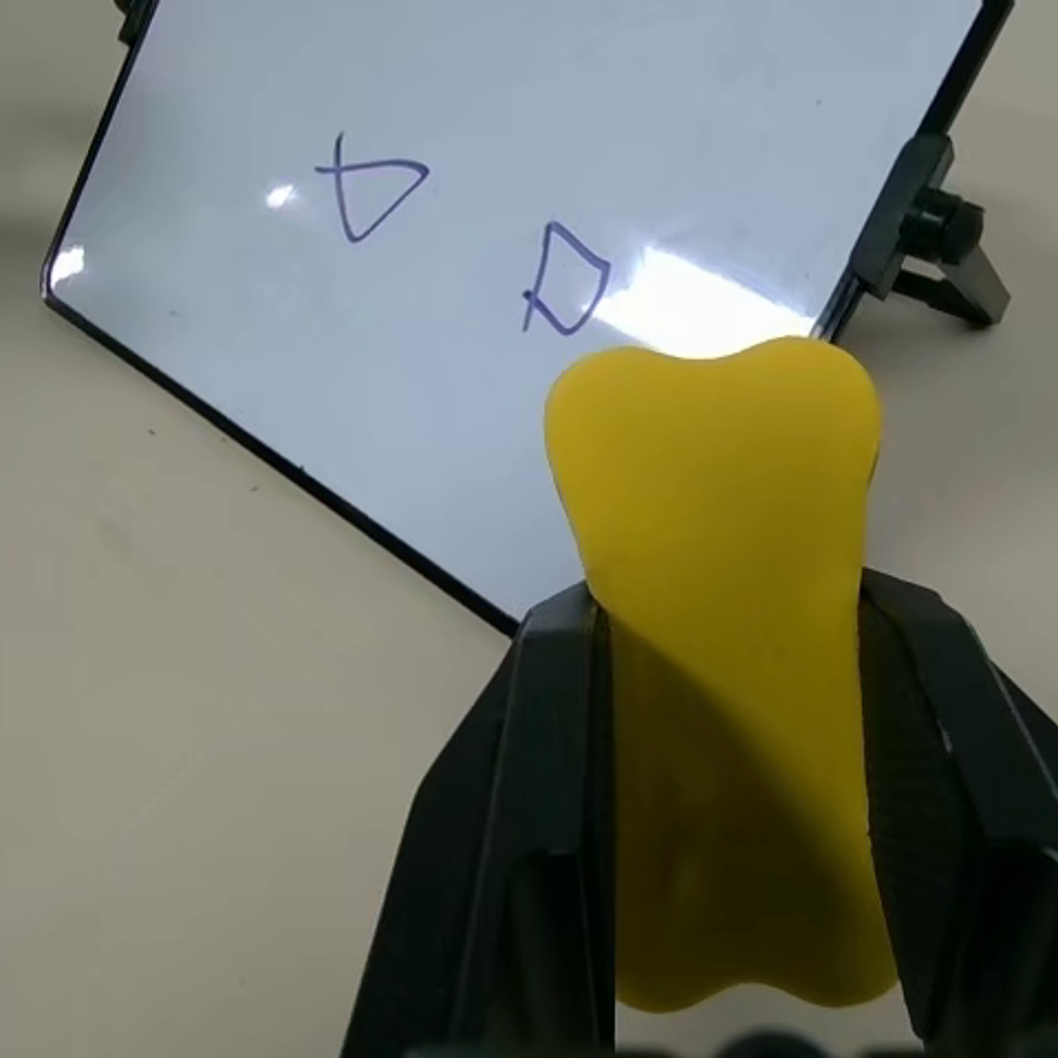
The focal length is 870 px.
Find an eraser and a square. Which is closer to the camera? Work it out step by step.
Eraser: pixel (717, 662), depth: about 8.8 cm
Square: pixel (565, 281), depth: about 21.9 cm
Depths: 8.8 < 21.9
Closer to the camera: eraser
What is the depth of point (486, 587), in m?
0.221
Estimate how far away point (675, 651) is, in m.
0.089
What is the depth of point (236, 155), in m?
0.271
